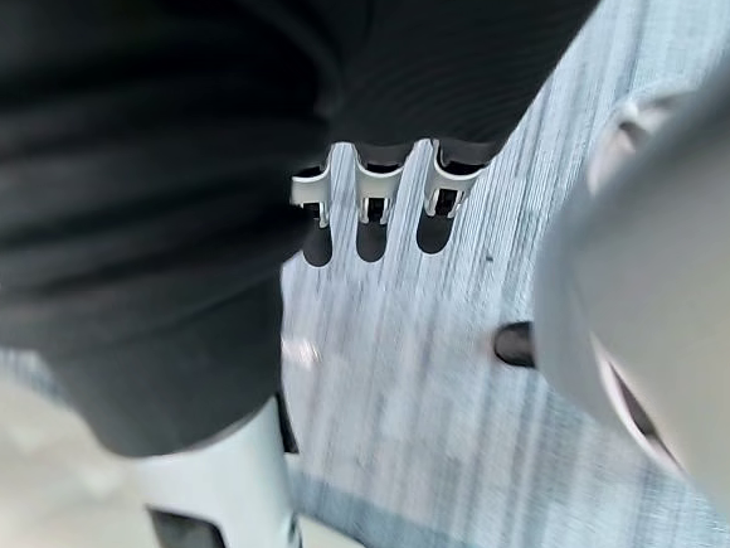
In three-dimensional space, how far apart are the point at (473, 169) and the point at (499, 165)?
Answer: 46.0cm.
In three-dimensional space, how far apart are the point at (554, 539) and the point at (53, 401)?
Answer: 94.0cm.
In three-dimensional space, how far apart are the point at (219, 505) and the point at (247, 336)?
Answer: 3.4cm.
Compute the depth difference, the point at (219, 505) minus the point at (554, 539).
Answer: -42.8cm.
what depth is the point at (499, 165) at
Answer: 55.5cm.
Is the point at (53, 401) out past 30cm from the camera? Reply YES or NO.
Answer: YES.
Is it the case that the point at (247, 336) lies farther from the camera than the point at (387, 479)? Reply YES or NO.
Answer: NO.
